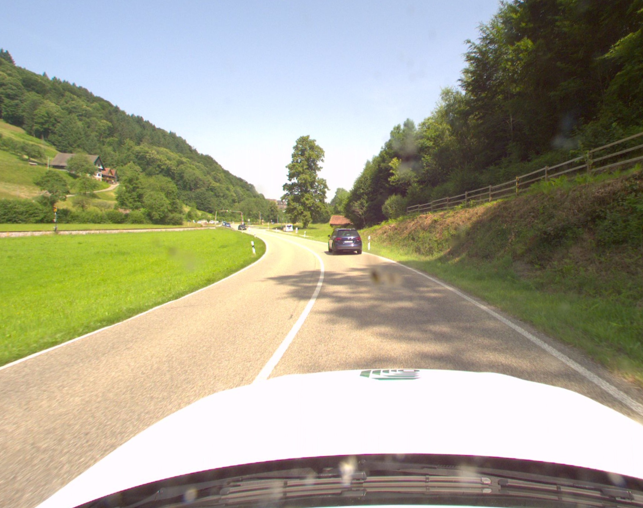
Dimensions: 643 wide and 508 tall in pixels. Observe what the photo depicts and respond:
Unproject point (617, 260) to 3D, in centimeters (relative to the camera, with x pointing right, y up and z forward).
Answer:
(625, -15, 684)

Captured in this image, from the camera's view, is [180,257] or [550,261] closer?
[550,261]

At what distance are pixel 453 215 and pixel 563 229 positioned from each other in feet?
43.0

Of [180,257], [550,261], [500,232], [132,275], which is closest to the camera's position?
[550,261]

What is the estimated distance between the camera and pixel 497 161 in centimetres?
2893

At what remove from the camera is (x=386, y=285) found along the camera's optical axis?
390 inches

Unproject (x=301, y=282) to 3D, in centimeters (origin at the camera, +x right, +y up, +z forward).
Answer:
(-51, -83, 1148)

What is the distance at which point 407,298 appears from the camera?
26.2 ft

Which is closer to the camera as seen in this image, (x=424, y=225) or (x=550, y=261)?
(x=550, y=261)

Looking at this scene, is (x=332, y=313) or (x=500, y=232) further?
(x=500, y=232)

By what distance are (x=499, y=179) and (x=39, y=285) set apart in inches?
1085

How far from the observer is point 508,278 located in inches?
368

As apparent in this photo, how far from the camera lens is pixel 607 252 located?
7.34 m

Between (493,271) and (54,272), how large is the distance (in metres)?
26.0

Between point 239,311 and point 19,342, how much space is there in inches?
125

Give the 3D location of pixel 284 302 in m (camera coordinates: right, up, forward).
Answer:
(-0.72, -1.02, 8.39)

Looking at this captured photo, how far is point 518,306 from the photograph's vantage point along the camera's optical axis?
252 inches

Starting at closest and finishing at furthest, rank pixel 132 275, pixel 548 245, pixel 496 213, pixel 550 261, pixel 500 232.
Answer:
pixel 550 261
pixel 548 245
pixel 500 232
pixel 496 213
pixel 132 275

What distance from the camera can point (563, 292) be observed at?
22.0 ft

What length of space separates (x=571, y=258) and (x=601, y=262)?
3.03 ft

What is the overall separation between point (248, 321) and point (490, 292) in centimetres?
496

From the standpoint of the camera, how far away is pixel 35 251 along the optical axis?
37.8m

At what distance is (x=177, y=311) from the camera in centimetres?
803
